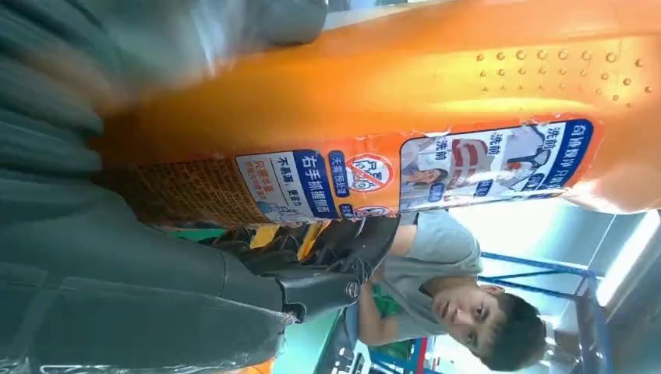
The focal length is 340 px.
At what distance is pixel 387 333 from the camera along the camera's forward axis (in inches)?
39.92

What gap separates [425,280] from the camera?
2.970 ft

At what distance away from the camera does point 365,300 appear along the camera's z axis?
3.320 ft

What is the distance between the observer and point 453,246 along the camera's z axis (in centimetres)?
85.7

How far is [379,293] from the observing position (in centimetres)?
102.0
